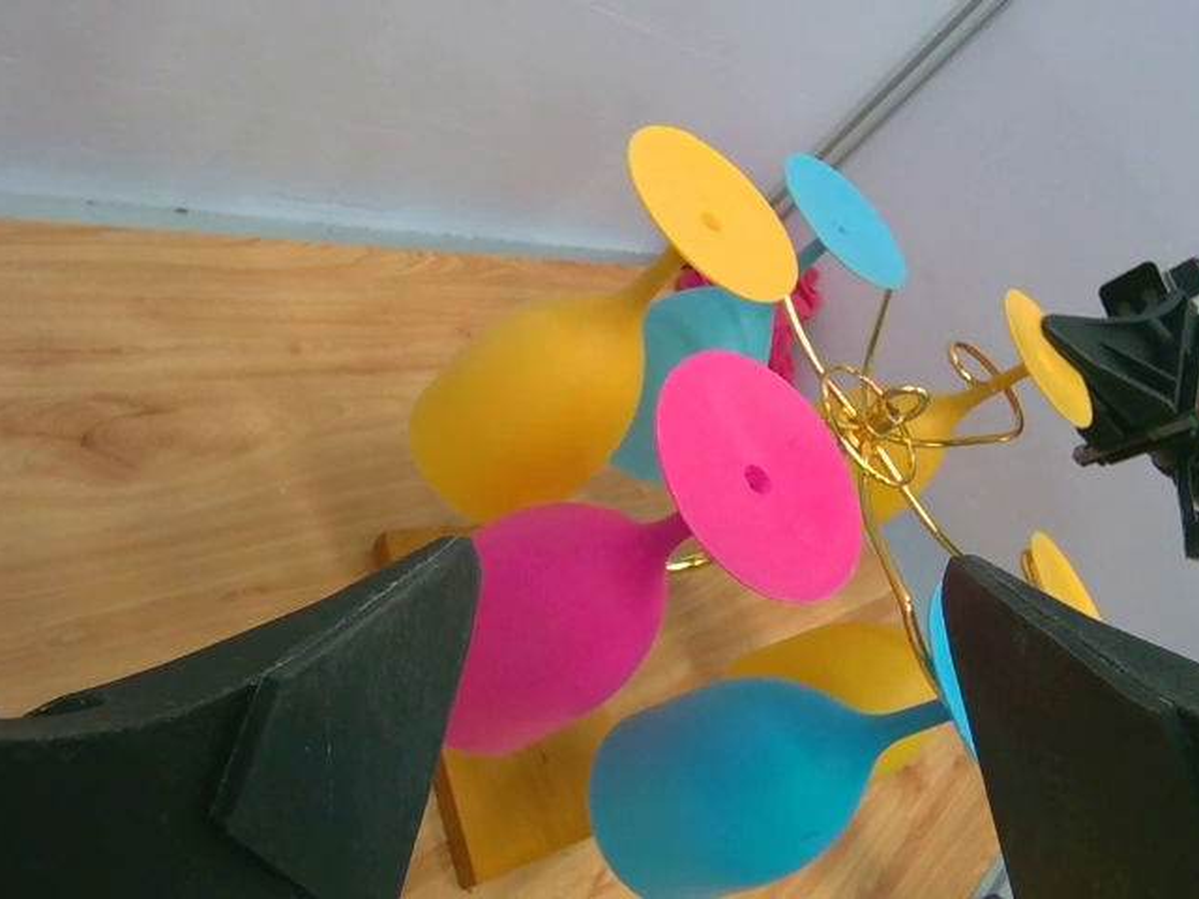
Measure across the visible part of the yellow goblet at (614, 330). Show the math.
Real size ~ 18.1 cm
Opposite edges: (464, 513), (743, 175)
Apparent size = sqrt((743 - 464)**2 + (513 - 175)**2) = 438 px
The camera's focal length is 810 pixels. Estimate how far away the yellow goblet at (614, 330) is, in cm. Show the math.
Distance = focal length * real size / apparent size = 810 * 18.1 / 438 = 33.5 cm
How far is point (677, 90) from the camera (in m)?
0.725
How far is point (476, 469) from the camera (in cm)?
33.8
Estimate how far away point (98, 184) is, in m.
0.515
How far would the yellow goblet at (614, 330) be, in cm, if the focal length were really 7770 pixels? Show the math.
Distance = focal length * real size / apparent size = 7770 * 18.1 / 438 = 321.1 cm
